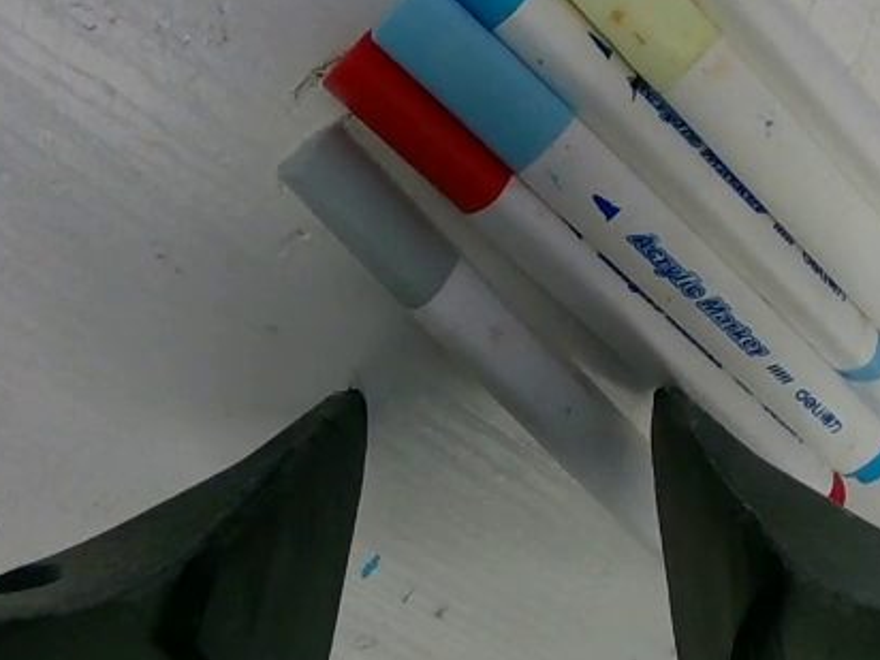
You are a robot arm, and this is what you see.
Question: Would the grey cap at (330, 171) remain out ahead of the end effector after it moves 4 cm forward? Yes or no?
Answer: no

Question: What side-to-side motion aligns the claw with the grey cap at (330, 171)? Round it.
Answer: 3 cm to the left

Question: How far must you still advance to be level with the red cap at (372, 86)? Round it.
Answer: around 2 cm

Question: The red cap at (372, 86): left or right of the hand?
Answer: left

